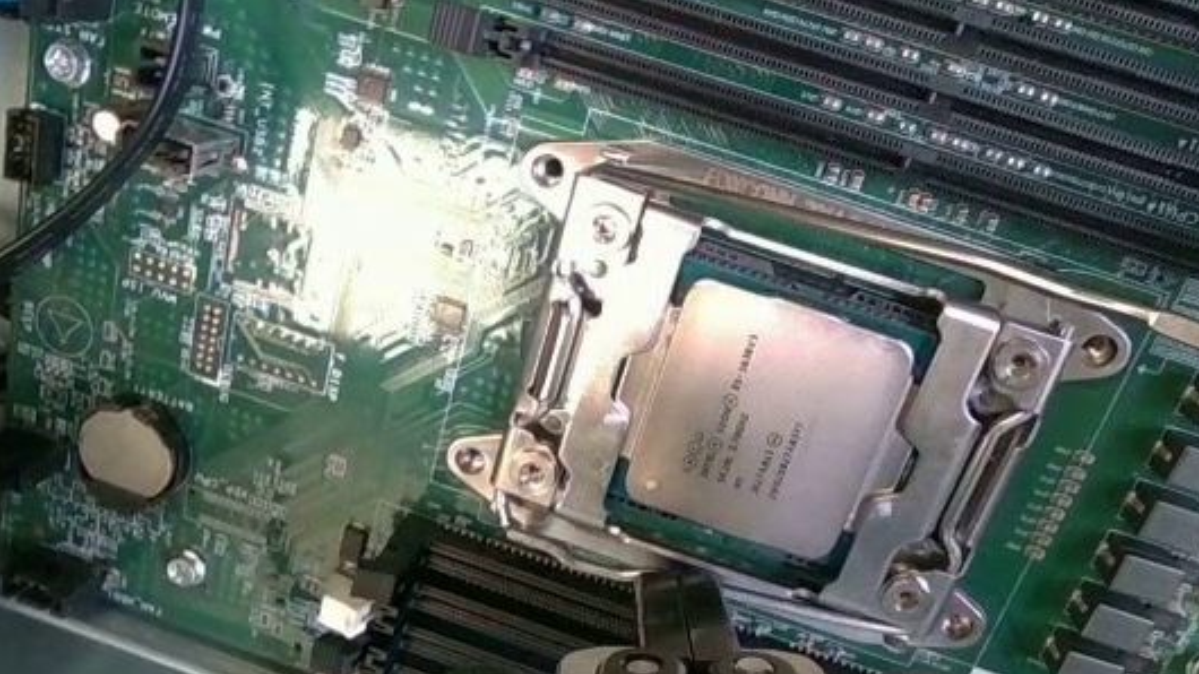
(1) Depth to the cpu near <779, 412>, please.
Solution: 5.7 inches.
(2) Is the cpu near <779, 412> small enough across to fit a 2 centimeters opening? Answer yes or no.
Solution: No.
